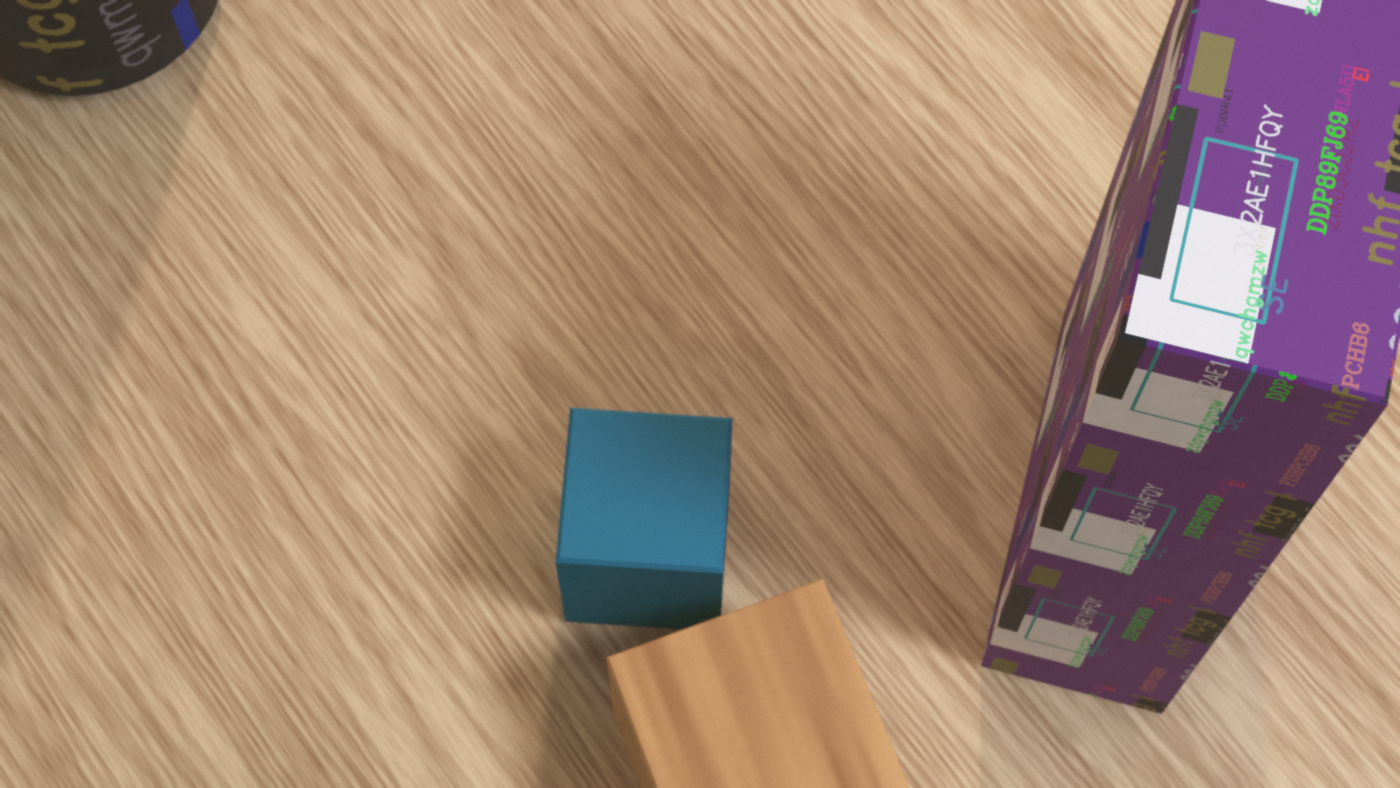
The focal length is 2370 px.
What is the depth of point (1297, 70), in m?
0.36
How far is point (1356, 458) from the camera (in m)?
0.53
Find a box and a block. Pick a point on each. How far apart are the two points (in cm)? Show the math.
Box: pixel (1211, 344), depth ≈ 34.8 cm
Block: pixel (643, 518), depth ≈ 48.2 cm
Offset in the image plane ≈ 9.2 cm
Depth offset = 48.2 − 34.8 = 13.4 cm
Total distance = √(offset in the image plane² + depth offset²) = √(9.2² + 13.4²) = 16.3 cm
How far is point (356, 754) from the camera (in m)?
0.51
